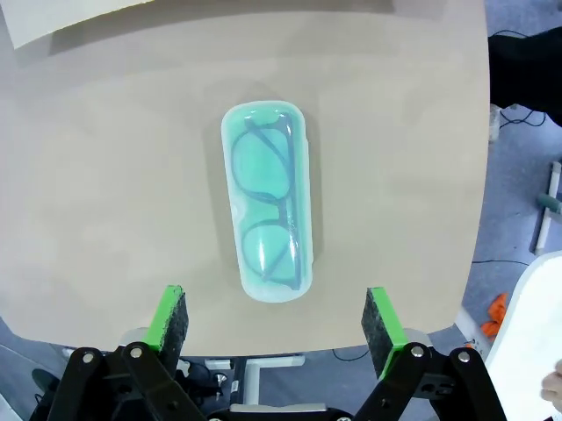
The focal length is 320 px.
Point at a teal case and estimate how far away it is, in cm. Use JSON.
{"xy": [264, 132], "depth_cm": 22.6}
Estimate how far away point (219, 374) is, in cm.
145.9
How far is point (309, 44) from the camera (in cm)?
21.9
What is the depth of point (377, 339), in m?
0.117
